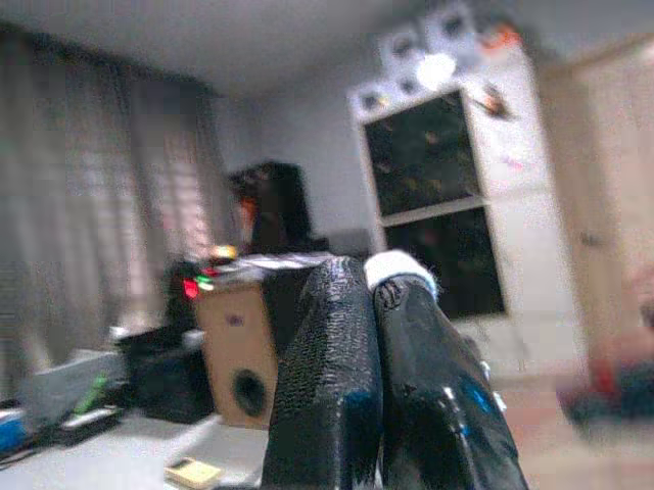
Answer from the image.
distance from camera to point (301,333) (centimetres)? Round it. 7
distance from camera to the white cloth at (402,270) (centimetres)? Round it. 10
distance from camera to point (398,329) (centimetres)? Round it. 7
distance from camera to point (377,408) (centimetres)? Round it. 6
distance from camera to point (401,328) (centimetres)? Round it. 7
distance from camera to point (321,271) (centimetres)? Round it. 9
